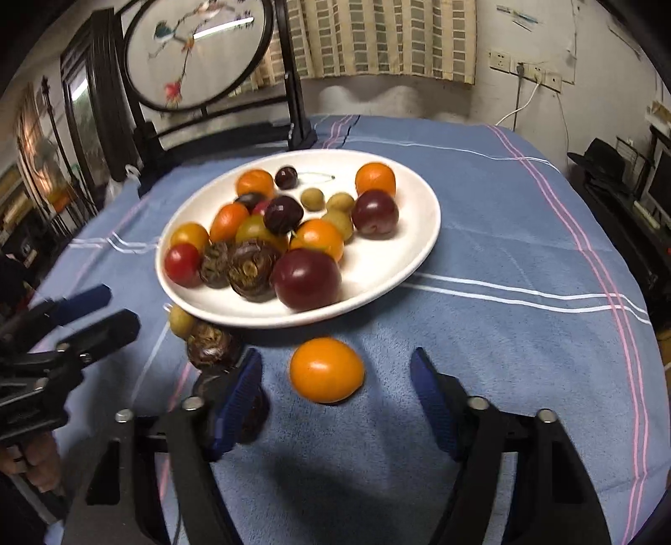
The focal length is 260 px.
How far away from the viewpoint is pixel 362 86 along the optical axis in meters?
0.78

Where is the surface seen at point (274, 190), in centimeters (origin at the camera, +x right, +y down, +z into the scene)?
(-6.8, -10.3, 26.1)

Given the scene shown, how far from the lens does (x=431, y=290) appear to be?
18.0 cm

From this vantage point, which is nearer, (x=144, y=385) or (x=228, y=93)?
(x=144, y=385)

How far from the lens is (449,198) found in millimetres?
259

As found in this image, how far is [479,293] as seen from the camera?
172 millimetres

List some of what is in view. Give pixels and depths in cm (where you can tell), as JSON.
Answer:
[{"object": "plate", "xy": [420, 235]}, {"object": "worktop", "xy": [503, 336], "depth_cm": 14.6}, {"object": "loose orange", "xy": [326, 370], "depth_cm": 12.0}]

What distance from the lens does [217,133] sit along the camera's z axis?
368 millimetres

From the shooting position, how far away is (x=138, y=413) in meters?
0.13

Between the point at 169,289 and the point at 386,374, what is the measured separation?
6.09 inches

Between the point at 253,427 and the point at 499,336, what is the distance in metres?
0.17

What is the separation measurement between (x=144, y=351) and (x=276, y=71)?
3.121ft

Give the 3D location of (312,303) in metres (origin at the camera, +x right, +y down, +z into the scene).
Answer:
(-0.013, 0.010, 0.138)

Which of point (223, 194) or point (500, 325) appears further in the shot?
point (223, 194)

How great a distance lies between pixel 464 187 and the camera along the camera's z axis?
0.27m

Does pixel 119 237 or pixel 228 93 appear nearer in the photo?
pixel 119 237

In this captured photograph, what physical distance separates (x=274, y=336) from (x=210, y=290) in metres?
0.07

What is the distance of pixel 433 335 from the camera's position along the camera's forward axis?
0.510 ft
